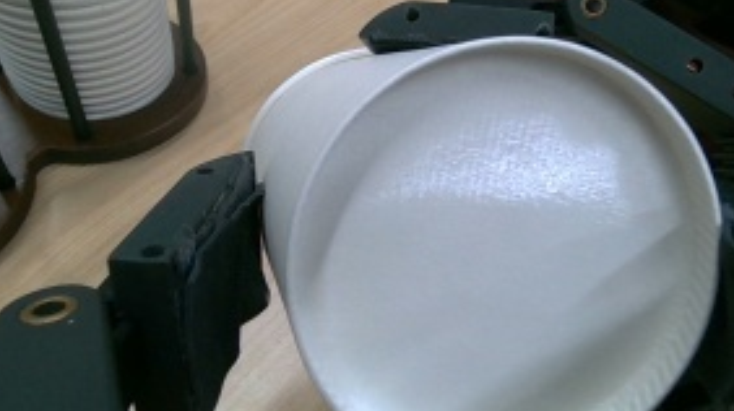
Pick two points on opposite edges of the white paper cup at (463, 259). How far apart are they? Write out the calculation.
Real size ~ 5.8 cm
Edge pixels: (283, 293), (718, 213)
Size in the image = sqrt((718 - 283)**2 + (293 - 213)**2) = 442 px
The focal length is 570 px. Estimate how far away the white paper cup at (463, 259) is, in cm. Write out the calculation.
Depth = focal length * real size / size in the image = 570 * 5.8 / 442 = 7.5 cm
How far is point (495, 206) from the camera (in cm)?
7.2
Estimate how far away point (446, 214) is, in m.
0.071
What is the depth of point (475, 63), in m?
0.069
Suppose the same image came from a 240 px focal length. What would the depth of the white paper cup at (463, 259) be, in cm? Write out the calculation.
Depth = focal length * real size / size in the image = 240 * 5.8 / 442 = 3.1 cm
